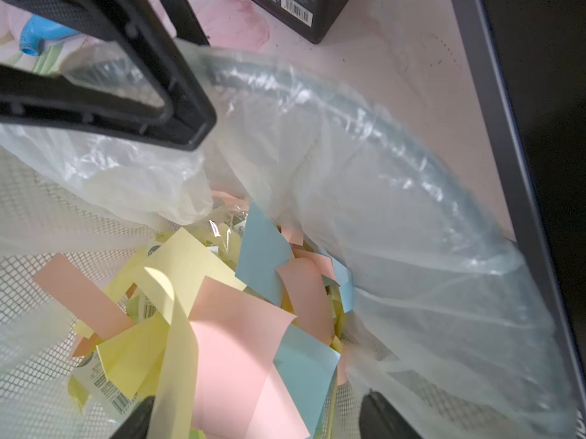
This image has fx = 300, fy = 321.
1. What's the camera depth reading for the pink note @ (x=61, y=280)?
16.4 cm
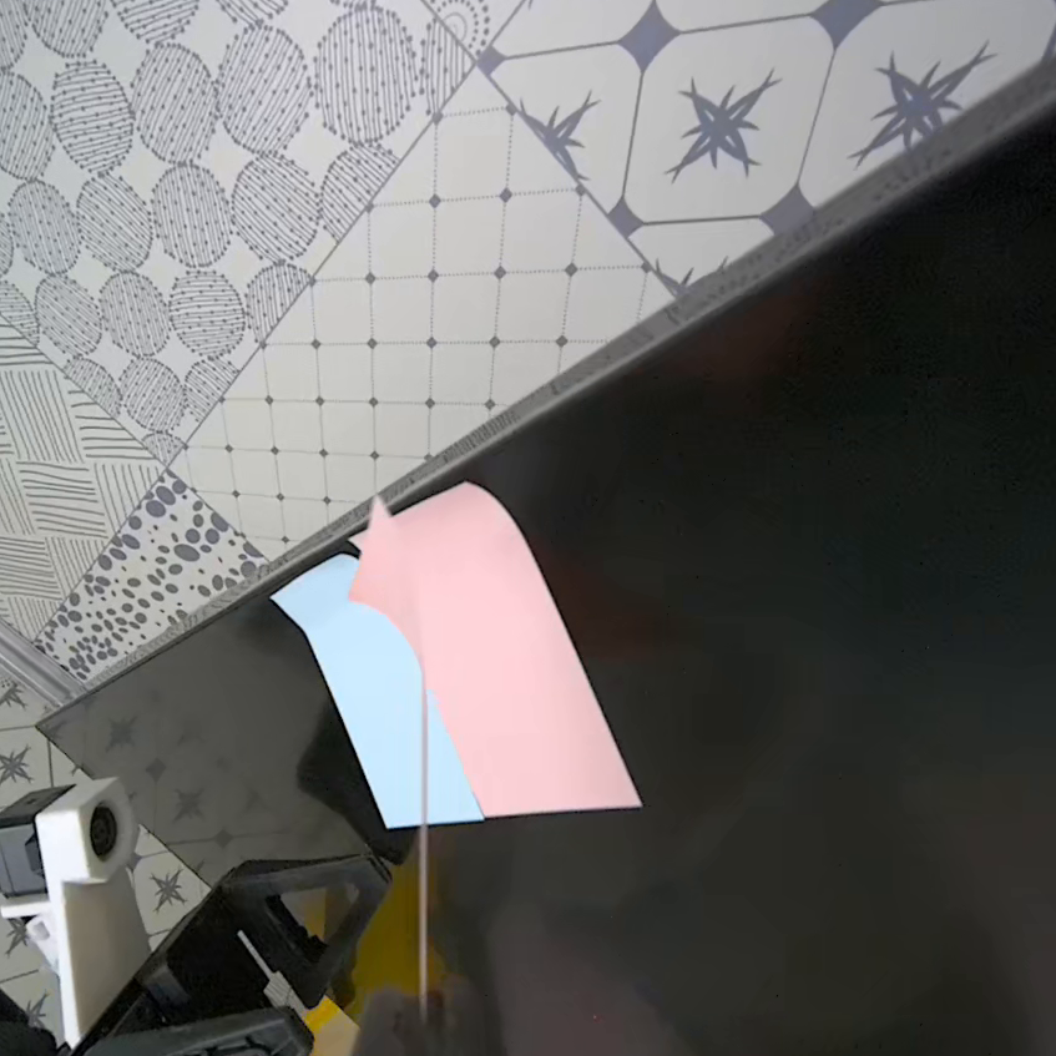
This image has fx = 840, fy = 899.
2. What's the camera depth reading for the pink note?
19.8 cm
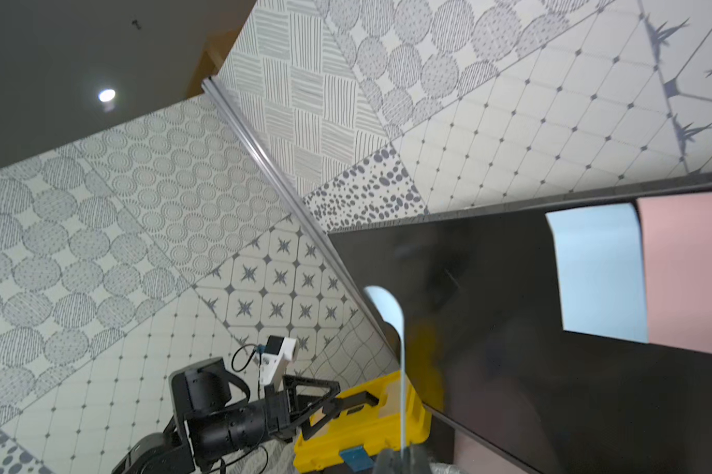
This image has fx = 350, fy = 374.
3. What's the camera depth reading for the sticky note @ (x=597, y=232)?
20.5 cm
